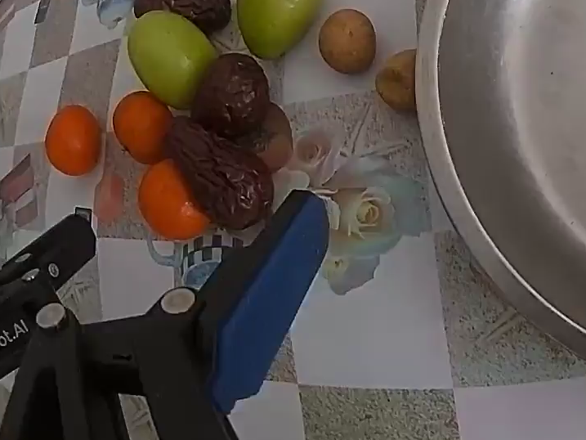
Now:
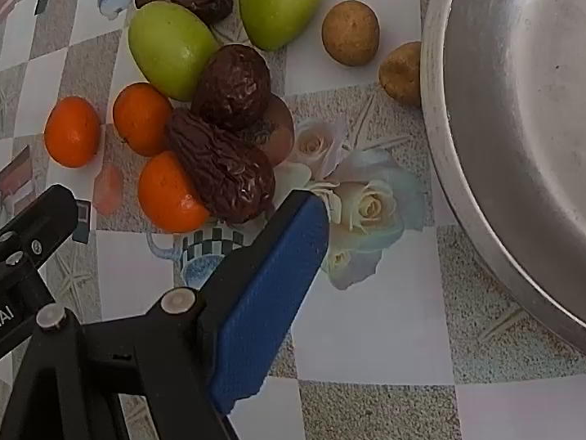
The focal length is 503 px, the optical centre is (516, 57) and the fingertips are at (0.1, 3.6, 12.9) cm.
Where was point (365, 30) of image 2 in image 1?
[362, 38]
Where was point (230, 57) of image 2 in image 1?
[228, 66]
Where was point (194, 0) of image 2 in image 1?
[193, 9]
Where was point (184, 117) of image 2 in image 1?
[183, 125]
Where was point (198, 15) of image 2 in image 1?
[196, 24]
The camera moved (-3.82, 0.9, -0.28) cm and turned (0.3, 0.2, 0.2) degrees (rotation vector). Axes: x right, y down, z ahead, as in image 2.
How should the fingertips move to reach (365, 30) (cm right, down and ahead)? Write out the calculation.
Match in image 1: (362, 38)
Lens distortion: too large to triangulate
Estimated depth ~ 19.0 cm
Right of the camera ~ -5.9 cm
Down from the camera ~ -1.0 cm
Offset = (right, down, depth) - fingertips = (-5.9, -1.0, 19.0) - (0.1, 3.6, 12.9) = (-6.0, -4.6, 6.1) cm
Between the fingers? no
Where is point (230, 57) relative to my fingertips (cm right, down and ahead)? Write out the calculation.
Match in image 1: (228, 66)
Lens distortion: too large to triangulate
Estimated depth ~ 18.3 cm
Right of the camera ~ -11.8 cm
Down from the camera ~ 0.0 cm
Offset = (right, down, depth) - fingertips = (-11.8, 0.0, 18.3) - (0.1, 3.6, 12.9) = (-11.9, -3.6, 5.4) cm
Between the fingers? no
